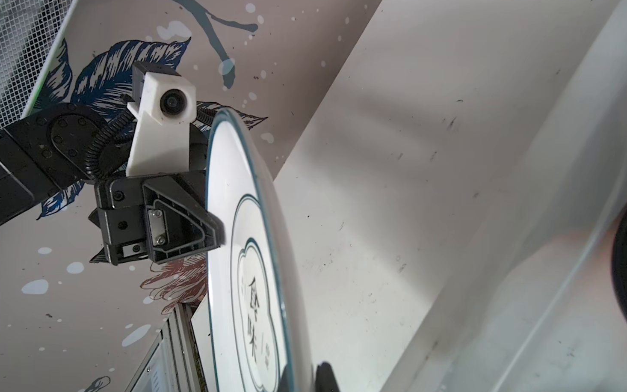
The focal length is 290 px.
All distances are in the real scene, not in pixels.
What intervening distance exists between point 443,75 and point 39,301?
0.696 m

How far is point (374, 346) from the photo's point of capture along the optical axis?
11.28 inches

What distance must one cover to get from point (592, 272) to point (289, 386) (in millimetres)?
223

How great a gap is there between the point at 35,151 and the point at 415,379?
32.4cm

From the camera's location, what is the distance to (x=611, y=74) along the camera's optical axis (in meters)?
0.113

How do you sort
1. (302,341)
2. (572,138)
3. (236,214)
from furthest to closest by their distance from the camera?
(236,214)
(572,138)
(302,341)

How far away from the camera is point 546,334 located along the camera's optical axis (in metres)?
0.191

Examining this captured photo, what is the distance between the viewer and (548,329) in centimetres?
19.1

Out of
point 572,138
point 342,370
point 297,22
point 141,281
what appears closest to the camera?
point 572,138

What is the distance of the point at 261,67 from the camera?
0.497m

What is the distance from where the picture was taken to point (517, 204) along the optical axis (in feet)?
0.389

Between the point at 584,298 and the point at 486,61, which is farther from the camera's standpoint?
the point at 486,61

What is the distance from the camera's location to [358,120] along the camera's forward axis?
0.420 metres

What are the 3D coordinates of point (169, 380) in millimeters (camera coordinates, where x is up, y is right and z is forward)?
(-326, -273, 521)

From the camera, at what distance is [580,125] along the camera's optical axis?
0.114 m

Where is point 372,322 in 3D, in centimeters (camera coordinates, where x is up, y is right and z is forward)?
(-12.4, 6.1, 29.8)

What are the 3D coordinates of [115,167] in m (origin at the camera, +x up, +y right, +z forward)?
(0.024, -0.184, 0.264)

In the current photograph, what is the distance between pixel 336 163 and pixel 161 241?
0.258 metres

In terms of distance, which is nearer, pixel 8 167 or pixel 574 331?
pixel 574 331

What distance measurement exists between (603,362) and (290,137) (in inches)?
19.77

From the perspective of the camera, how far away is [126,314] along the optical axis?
0.560m

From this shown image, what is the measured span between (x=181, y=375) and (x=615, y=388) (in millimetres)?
573

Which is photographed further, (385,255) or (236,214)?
(385,255)
